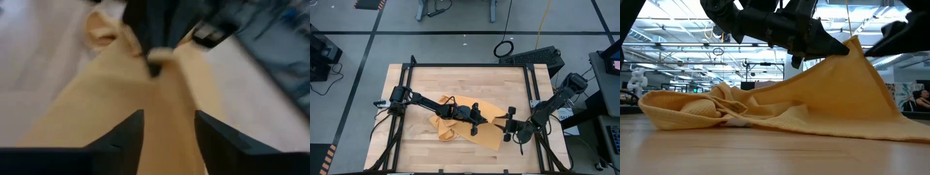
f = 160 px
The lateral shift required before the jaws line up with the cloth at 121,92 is 7 centimetres left.
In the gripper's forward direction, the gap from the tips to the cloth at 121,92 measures 16 centimetres.
